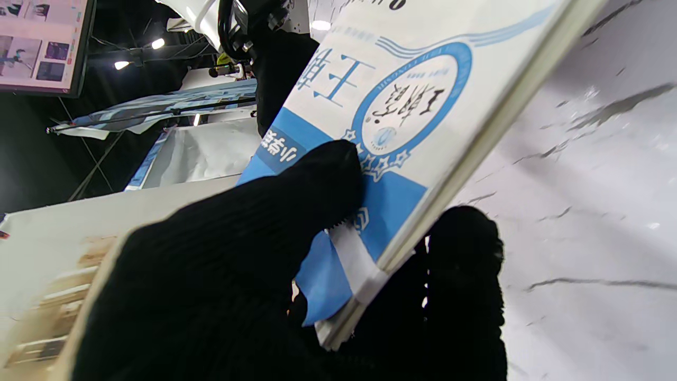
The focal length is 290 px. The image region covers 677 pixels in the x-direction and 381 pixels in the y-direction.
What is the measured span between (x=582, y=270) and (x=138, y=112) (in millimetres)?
1930

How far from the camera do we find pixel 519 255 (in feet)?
0.81

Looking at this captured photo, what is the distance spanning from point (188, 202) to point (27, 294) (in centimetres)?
49.5

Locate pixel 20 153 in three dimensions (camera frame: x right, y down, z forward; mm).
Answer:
(-3283, -496, 3027)

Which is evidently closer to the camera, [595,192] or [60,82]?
[595,192]

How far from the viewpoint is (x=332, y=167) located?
0.10 meters

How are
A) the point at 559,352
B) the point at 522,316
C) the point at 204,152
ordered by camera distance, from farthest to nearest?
the point at 204,152, the point at 522,316, the point at 559,352

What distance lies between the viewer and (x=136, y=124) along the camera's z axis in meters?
1.56

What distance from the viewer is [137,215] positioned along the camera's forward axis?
1025 millimetres

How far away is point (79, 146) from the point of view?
12.418ft

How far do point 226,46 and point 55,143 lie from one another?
4.57 meters

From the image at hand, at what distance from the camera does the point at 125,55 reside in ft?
2.96

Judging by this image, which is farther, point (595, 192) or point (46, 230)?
point (46, 230)

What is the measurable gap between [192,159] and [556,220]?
2.69 m

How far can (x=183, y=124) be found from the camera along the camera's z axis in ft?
11.04

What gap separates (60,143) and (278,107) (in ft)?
15.26

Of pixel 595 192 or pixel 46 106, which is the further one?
pixel 46 106

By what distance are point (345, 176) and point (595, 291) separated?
0.694 ft

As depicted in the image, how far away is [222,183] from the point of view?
1175mm

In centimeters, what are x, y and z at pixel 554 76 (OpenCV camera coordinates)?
(15.3, -8.3, 19.3)

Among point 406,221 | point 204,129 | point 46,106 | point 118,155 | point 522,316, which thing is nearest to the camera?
point 406,221

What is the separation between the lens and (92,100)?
4.14 m

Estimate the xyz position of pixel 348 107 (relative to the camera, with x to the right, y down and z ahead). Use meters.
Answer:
(0.009, -0.041, 0.126)
